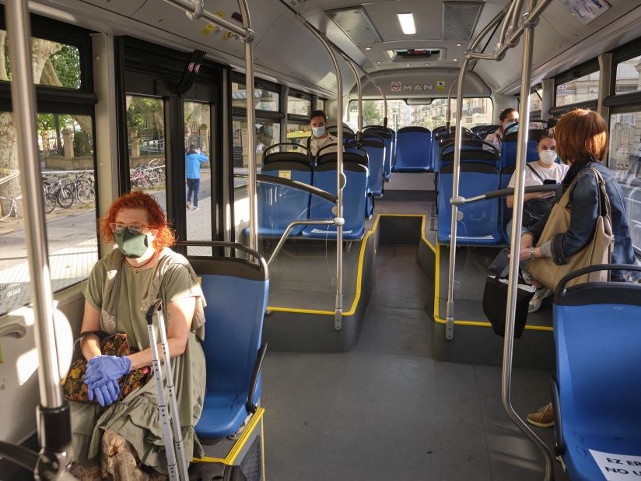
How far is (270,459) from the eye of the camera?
3.11 m

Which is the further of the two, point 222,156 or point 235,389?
point 222,156

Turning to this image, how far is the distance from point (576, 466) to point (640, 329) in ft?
2.18

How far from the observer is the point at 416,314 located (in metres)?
5.46

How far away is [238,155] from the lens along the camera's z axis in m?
5.63

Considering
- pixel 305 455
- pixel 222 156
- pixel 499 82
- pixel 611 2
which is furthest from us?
pixel 499 82

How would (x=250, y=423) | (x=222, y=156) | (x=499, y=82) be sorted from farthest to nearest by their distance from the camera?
1. (x=499, y=82)
2. (x=222, y=156)
3. (x=250, y=423)

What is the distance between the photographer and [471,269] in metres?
4.82

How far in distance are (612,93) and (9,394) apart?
511cm

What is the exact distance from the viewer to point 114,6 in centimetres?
307

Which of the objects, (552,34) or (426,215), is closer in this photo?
(552,34)

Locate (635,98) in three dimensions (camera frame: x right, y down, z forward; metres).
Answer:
(2.40, -1.08, 4.44)

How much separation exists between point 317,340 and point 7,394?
2421 mm

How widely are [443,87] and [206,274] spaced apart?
389 inches

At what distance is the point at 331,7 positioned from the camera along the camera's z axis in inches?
226

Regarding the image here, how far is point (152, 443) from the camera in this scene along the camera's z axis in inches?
88.7

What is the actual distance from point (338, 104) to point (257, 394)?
2374mm

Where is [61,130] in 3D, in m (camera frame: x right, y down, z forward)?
(-1.42, -0.60, 3.16)

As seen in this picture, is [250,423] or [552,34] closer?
[250,423]

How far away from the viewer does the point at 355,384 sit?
13.2 ft

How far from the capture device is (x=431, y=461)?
3.09 m

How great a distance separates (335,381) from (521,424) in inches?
62.7

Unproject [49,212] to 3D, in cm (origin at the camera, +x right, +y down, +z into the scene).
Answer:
(-147, -15, 313)
